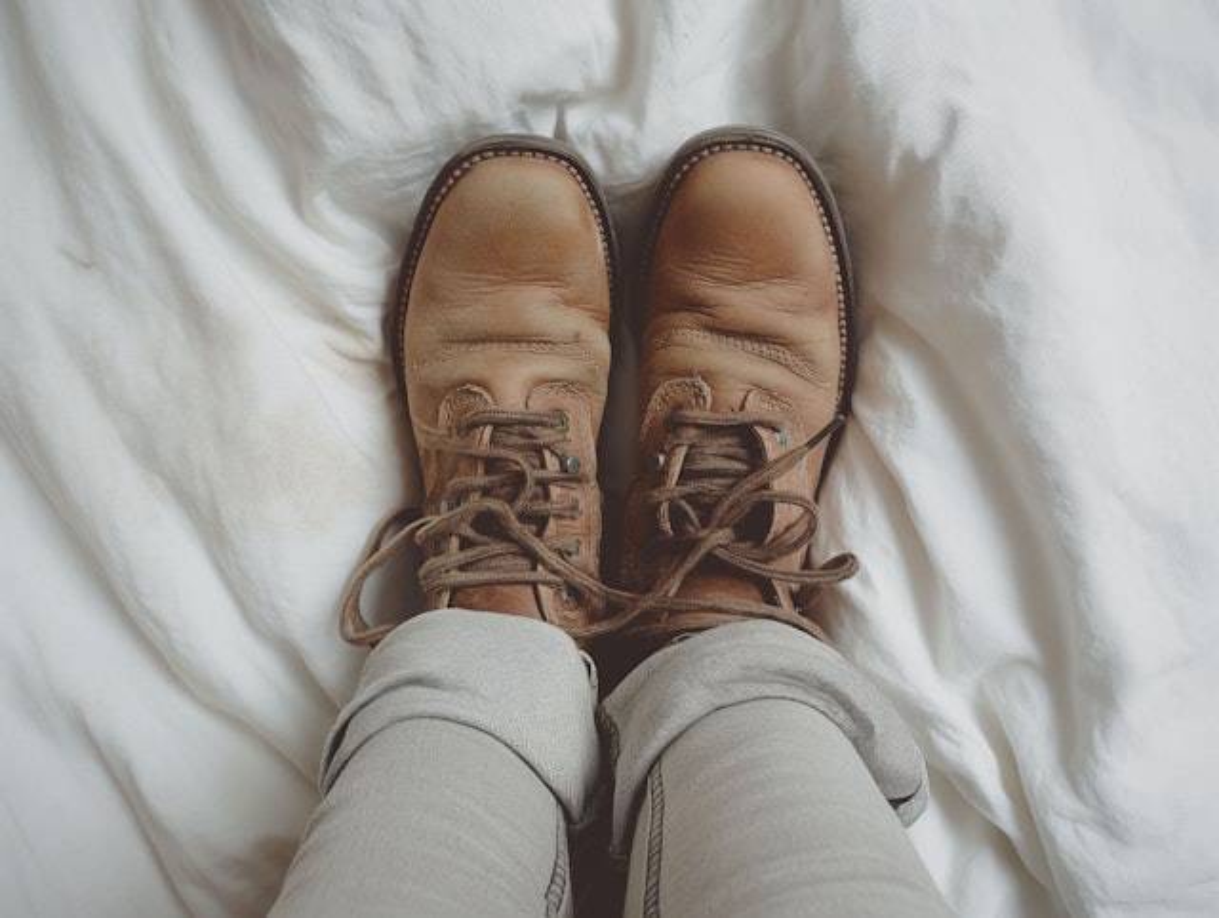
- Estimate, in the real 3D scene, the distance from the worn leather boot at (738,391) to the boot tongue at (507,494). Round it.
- Around 0.13 m.
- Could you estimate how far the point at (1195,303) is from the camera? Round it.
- Maybe 0.56 m.
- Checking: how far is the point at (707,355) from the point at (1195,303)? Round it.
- I get 0.22 m.
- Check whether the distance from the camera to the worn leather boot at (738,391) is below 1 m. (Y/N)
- Y
